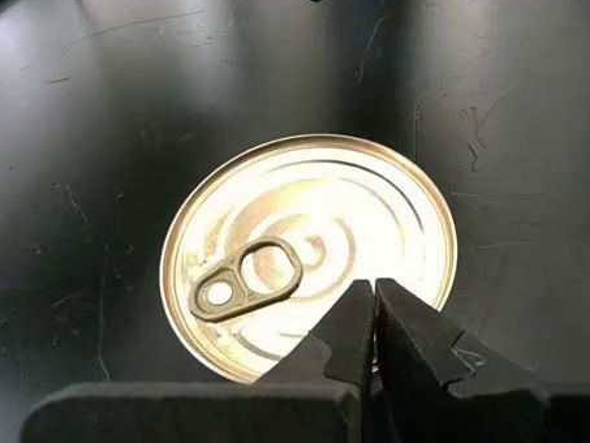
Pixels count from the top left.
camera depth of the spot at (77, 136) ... 24 centimeters
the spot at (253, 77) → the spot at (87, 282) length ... 14 centimeters
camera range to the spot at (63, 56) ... 30 centimeters
